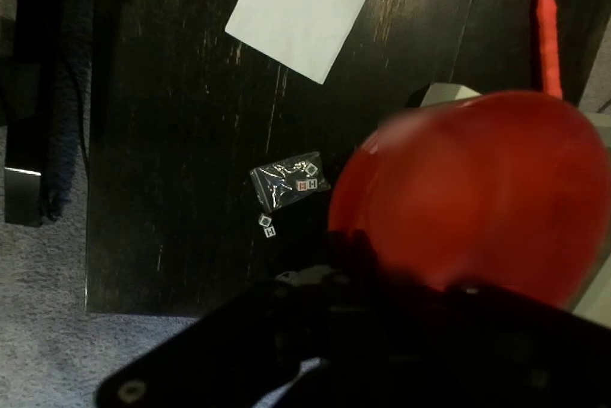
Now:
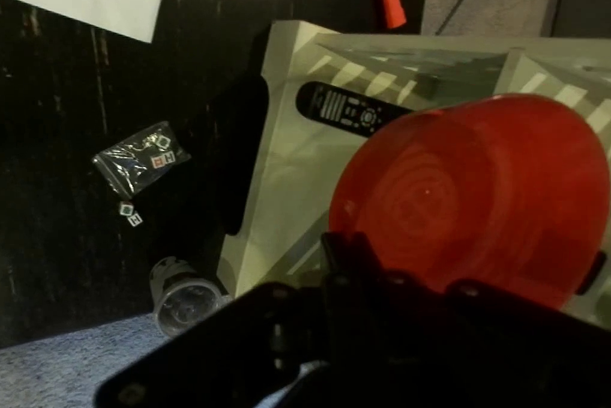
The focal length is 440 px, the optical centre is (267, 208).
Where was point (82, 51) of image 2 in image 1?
[267, 82]
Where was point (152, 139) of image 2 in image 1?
[303, 165]
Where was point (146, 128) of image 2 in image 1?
[299, 154]
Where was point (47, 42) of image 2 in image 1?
[243, 70]
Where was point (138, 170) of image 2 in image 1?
[283, 189]
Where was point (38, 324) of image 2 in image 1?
[167, 301]
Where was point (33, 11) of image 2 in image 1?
[240, 45]
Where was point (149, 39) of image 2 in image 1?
[321, 81]
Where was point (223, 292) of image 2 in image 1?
hidden
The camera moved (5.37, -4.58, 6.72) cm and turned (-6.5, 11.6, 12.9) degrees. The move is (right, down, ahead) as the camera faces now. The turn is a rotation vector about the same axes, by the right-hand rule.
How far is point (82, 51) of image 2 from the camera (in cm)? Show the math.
In image 1: (267, 82)
Lens distortion: small
Without the rotation = (267, 82) rotated by (6.5, -11.6, -12.9) degrees = (139, 36)
Disparity in x = 139 − 82 = 57 px
Pixels from centre = 139 − 267 = -128 px
Depth = (focal length × move right − pixels from centre × move ahead) / disparity = (440 × 5.37 − (-128) × 6.72) / 57 = (2362.8 − (-860.16)) / 57 = 3222.96 / 57 = 56.5 cm
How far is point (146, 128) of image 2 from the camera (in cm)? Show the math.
In image 1: (299, 154)
Lens distortion: small
Without the rotation = (299, 154) rotated by (6.5, -11.6, -12.9) degrees = (191, 106)
Disparity in x = 191 − 146 = 45 px
Pixels from centre = 191 − 267 = -76 px
Depth = (focal length × move right − pixels from centre × move ahead) / disparity = (440 × 5.37 − (-76) × 6.72) / 45 = (2362.8 − (-510.72)) / 45 = 2873.52 / 45 = 63.9 cm
